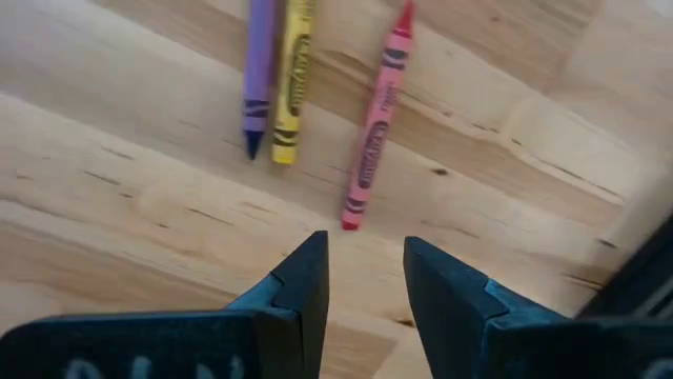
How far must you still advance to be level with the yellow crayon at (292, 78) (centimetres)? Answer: 3.5 cm more.
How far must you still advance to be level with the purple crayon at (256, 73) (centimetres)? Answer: 3.5 cm more.
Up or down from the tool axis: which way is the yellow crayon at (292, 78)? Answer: Go up.
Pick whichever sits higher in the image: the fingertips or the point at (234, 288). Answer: In the image, the fingertips appear higher than the point at (234, 288).
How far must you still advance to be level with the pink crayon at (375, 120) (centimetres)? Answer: 3.9 cm more.
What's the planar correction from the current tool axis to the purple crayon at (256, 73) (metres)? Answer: It's 0.042 m to the left and 0.052 m up.
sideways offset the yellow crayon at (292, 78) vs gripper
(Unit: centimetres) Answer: Estimate: 2.9 cm to the left.
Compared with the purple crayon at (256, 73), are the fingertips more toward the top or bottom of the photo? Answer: The fingertips are nearer the bottom of the photo than the purple crayon at (256, 73).
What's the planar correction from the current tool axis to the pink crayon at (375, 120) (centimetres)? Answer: Aligning the claw with the pink crayon at (375, 120) in gripper coordinates takes 0.2 cm to the right and 3.4 cm up.
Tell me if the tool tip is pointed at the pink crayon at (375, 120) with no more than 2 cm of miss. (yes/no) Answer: No.
